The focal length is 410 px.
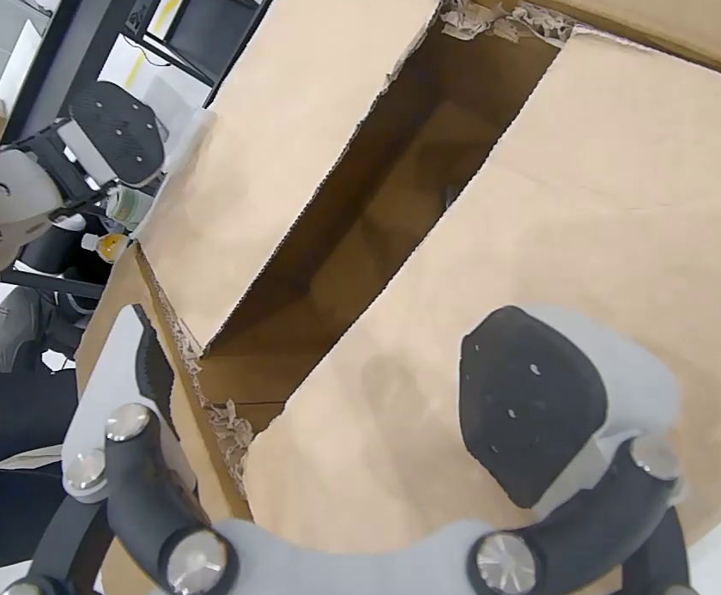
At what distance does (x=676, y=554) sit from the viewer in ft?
0.234

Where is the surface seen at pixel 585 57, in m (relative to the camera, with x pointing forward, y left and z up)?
(0.119, -0.070, 0.073)

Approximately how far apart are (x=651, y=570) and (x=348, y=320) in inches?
11.44

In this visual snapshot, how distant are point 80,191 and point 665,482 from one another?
0.294 m

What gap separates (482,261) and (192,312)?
0.179 m

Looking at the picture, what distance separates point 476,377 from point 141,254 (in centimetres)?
26.9

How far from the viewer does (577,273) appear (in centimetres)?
11.5

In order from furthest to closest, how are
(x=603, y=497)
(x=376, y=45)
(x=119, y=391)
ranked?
(x=376, y=45)
(x=119, y=391)
(x=603, y=497)

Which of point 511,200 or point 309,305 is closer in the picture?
point 511,200

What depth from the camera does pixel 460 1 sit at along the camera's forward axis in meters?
0.159

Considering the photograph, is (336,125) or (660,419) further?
(336,125)

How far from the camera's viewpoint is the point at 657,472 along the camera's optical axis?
67 mm

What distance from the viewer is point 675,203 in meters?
0.101

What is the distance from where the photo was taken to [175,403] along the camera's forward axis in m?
0.224

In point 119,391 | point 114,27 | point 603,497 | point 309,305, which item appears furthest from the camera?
point 114,27

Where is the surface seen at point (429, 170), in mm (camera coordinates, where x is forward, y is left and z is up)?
(326, -55, 98)

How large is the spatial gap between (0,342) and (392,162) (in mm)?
1149

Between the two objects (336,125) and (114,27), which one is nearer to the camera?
(336,125)

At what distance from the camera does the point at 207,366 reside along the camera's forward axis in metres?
0.240

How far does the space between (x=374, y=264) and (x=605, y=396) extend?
27.8 cm

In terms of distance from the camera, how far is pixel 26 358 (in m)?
0.992

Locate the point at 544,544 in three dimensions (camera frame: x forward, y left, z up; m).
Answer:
(0.062, -0.027, -0.037)

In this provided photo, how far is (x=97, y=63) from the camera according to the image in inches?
20.61
